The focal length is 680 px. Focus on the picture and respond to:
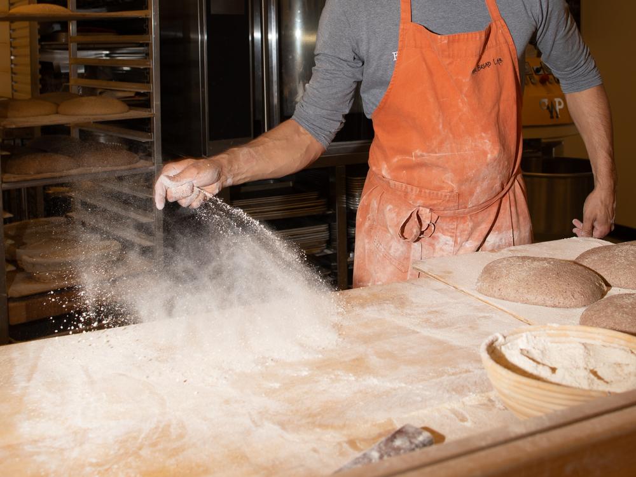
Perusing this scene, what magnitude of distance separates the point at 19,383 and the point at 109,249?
1.78 meters

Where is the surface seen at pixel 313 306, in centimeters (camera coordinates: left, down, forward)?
(1, 15, 145)

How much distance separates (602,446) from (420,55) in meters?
1.34

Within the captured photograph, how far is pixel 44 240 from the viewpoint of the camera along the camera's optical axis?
9.39ft

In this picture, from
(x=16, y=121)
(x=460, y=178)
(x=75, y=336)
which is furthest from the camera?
(x=16, y=121)

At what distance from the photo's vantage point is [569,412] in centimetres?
78

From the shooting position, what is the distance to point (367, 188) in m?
2.11

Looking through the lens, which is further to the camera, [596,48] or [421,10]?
[596,48]

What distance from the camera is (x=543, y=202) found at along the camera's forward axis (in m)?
3.29

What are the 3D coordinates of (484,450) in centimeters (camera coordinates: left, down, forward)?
(-17, 22, 71)

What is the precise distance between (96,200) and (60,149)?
13.3 inches

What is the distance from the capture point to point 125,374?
46.3 inches

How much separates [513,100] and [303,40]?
141 cm

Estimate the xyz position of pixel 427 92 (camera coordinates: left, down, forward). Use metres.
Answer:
(-0.30, -0.40, 1.87)

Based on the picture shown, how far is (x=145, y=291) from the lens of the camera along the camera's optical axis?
2893 mm

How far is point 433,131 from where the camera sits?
1.88 meters

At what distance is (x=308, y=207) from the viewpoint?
10.7 ft

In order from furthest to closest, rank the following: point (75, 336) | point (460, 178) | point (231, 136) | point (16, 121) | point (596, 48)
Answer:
point (596, 48), point (231, 136), point (16, 121), point (460, 178), point (75, 336)

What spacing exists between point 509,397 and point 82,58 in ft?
9.49

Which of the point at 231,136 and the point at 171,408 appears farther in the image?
the point at 231,136

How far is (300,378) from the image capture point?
45.1 inches

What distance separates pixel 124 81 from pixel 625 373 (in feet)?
9.92

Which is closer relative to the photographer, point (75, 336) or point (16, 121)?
point (75, 336)
